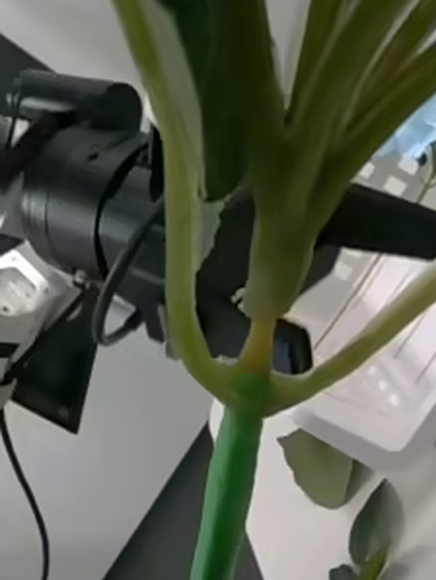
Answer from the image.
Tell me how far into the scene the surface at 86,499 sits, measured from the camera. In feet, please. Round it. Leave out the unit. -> 9
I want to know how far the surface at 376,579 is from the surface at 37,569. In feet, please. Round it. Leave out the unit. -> 8
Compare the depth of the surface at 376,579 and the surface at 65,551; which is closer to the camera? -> surface at 376,579
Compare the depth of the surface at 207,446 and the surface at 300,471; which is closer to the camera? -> surface at 300,471
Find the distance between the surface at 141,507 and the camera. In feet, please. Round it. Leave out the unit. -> 9
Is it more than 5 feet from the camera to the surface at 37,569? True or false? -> True
